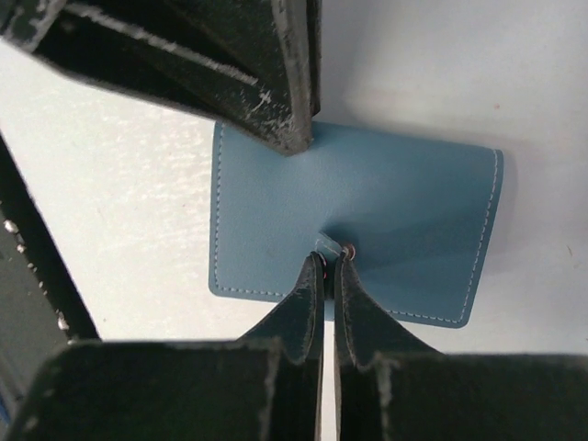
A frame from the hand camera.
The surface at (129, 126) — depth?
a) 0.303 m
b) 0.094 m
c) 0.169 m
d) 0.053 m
c
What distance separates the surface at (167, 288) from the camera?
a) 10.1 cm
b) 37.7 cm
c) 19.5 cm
c
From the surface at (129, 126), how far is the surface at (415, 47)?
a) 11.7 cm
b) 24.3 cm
a
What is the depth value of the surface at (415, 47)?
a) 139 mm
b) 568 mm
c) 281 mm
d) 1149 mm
a
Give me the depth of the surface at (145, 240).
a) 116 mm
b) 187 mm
b
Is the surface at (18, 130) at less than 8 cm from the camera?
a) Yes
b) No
b
